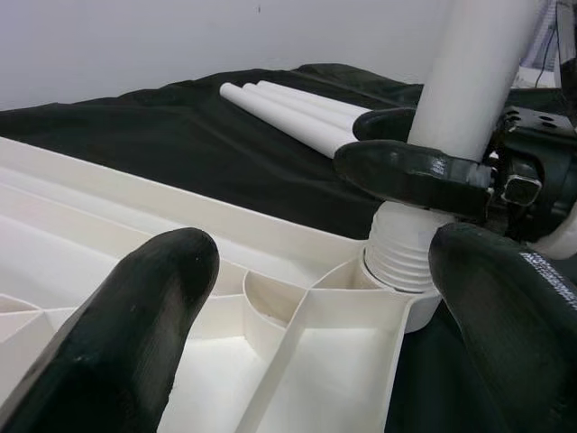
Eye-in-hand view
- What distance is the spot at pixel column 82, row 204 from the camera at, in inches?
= 11.0
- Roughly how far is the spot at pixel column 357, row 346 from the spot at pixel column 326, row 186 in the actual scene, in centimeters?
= 17.0
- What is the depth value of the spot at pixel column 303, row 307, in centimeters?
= 19.0
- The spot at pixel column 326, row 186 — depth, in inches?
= 12.8
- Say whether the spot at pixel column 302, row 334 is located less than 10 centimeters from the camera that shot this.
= No.
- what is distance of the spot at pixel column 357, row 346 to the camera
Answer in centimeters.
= 18.3
